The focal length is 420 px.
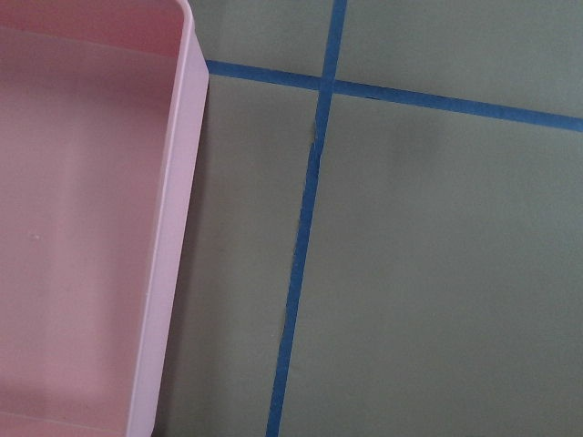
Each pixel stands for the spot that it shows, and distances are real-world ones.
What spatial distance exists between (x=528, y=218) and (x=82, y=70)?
0.366 metres

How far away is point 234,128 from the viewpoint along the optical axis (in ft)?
1.069

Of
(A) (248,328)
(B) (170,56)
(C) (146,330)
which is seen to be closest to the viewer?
(C) (146,330)

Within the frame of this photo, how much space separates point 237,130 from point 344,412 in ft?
0.803

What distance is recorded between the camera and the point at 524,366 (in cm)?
34.5

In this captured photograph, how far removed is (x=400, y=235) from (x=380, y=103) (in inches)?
4.12

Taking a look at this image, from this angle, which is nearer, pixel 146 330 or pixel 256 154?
pixel 146 330

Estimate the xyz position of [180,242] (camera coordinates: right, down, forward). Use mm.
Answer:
(-85, 19, 320)

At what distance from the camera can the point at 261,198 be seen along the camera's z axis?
0.331 m

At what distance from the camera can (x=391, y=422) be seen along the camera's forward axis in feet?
1.140

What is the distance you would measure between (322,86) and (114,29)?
151mm

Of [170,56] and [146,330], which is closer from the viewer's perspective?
[146,330]

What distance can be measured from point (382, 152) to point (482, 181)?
3.26 inches

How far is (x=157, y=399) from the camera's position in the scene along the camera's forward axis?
1.100 ft

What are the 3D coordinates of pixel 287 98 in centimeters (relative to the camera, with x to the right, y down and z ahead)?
(-0.4, -9.1, 32.5)

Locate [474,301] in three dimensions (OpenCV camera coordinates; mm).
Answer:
(147, 69, 341)

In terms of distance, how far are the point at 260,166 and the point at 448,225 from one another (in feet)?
0.514

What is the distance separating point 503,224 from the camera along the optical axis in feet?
1.101

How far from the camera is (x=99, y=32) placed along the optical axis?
0.966 feet

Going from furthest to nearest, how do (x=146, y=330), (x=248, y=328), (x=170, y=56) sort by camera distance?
(x=248, y=328) > (x=170, y=56) > (x=146, y=330)

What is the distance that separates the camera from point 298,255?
33.6 centimetres

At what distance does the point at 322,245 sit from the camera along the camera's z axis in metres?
0.335
